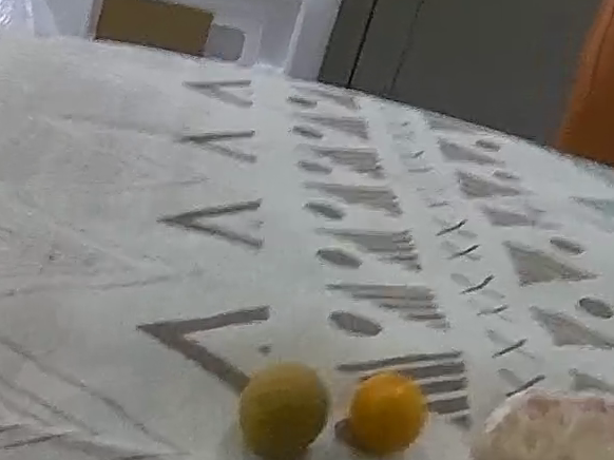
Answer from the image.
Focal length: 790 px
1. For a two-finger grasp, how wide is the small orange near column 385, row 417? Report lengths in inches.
roughly 0.9 inches
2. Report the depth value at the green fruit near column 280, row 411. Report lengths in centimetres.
The green fruit near column 280, row 411 sits about 21.7 centimetres away.
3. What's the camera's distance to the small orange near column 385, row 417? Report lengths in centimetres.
It's about 23.3 centimetres away.
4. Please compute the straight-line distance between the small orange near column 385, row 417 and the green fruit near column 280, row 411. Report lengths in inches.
Looks like 1.3 inches.
